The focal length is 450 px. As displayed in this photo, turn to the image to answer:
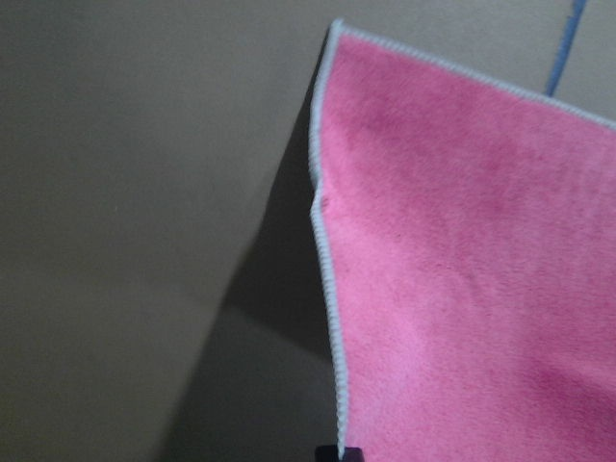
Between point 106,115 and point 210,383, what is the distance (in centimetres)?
15.5

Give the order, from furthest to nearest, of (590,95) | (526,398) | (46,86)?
(590,95), (526,398), (46,86)

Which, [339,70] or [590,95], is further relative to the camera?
[590,95]

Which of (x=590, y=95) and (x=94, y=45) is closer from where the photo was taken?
(x=94, y=45)

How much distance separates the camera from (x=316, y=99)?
25.6cm

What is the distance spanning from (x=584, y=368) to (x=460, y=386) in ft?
0.278

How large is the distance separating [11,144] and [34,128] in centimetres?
1.4

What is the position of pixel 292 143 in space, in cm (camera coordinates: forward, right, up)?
(25.5, -0.9, 5.1)

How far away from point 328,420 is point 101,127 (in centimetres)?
20.7

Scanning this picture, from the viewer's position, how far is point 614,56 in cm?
29.5

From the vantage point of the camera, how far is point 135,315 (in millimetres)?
242

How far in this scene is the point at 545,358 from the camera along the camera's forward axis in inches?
10.52

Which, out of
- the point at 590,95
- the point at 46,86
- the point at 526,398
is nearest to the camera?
the point at 46,86

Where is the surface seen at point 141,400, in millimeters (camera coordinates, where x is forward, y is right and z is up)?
(243, -91, -91)

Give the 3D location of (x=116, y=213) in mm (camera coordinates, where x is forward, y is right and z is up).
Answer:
(238, -102, 11)

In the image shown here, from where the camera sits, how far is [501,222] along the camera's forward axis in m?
0.275

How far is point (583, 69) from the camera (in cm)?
29.1

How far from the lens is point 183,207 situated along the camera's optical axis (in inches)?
9.63

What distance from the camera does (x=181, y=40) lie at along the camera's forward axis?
242 millimetres

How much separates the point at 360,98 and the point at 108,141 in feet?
0.465

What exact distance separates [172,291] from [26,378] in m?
0.086

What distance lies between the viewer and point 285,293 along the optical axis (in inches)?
10.07
